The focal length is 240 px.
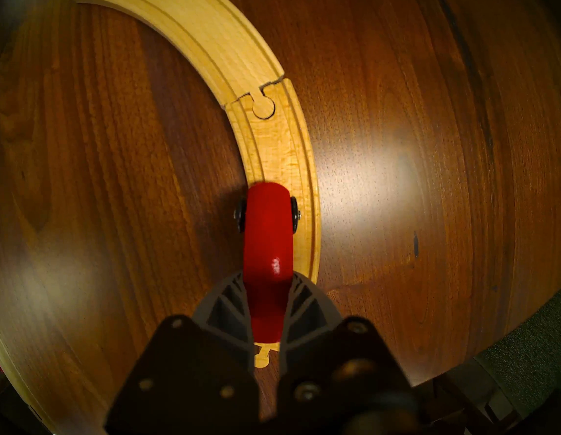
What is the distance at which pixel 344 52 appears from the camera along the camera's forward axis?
137mm

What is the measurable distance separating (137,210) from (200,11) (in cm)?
12.3

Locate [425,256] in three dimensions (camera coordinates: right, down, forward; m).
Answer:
(0.104, 0.028, 0.166)

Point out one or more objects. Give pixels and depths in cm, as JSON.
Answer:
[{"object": "red train", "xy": [266, 240], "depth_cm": 10.8}]

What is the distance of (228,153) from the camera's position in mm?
139

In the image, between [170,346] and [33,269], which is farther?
[33,269]

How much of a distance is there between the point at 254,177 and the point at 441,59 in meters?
0.155

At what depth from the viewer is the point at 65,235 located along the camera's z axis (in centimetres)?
13.5

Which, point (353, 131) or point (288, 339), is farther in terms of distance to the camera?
point (353, 131)

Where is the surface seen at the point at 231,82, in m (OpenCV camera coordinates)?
(-0.026, -0.074, 0.122)

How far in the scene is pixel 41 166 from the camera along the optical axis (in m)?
0.125

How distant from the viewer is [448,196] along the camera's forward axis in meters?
0.160

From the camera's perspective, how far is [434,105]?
0.487ft

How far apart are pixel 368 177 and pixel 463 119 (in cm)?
8.6

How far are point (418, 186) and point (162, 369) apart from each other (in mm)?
170

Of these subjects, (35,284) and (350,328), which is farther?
(35,284)

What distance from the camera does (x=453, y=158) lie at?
0.512 ft

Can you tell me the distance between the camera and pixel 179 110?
13.2 centimetres
